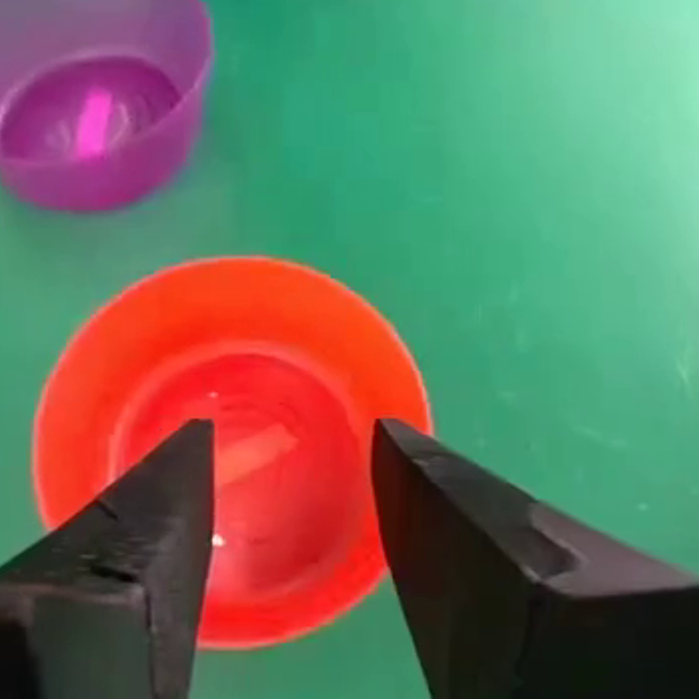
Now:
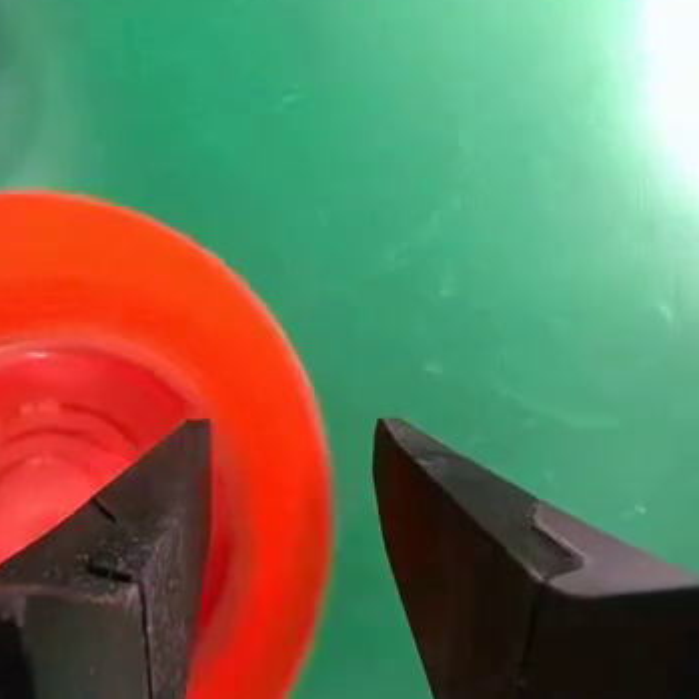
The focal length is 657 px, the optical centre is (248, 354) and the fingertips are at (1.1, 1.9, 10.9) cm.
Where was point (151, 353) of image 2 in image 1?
[316, 365]
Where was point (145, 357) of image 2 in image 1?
[311, 367]
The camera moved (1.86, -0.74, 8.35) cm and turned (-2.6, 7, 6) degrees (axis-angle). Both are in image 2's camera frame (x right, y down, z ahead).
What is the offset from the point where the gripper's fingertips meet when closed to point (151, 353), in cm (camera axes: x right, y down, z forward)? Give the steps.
Same point in image 1: (316, 365)
Lens distortion: small
Corrected for the turn = (316, 365) rotated by (2.6, -7, -6) degrees = (235, 332)
Shift in x = 235 − 151 = 84 px
Pixels from centre = 235 − 248 = -13 px
Depth = (focal length × move right − pixels from centre × move ahead) ÷ shift = (657 × 1.86 − (-13) × 8.35) ÷ 84 = (1222.02 − (-108.55)) ÷ 84 = 1330.57 ÷ 84 = 15.8 cm
Right of the camera = (x − centre x) × depth ÷ focal length = (151 − 248) × 15.8 ÷ 657 = -2.3 cm
Down from the camera = (y − centre y) × depth ÷ focal length = (353 − 354) × 15.8 ÷ 657 = 0.0 cm
From the fingertips = (right, down, depth) − fingertips = (-2.3, 0.0, 15.8) − (1.1, 1.9, 10.9) = (-3.4, -1.9, 4.9) cm
If I closed now, would that point be between the fingertips? no
